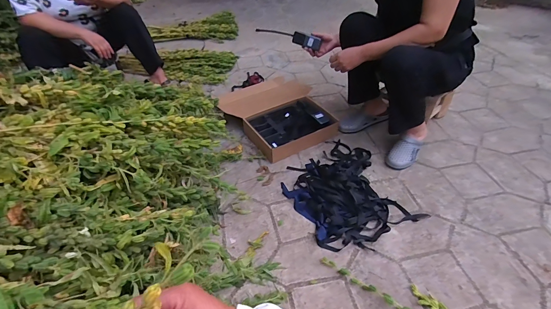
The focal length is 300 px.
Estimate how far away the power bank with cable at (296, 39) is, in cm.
129.5
